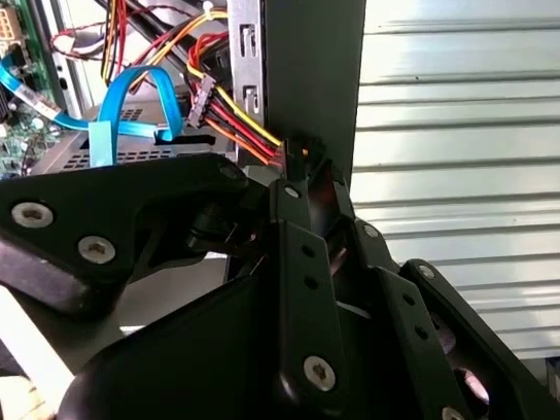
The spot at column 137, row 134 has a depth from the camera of 25.1 centimeters.
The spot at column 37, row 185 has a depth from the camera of 7.8 centimeters.
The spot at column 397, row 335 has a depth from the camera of 8.3 centimeters.
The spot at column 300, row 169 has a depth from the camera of 14.1 centimeters.
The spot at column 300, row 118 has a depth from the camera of 16.0 centimeters.
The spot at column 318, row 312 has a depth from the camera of 7.8 centimeters.
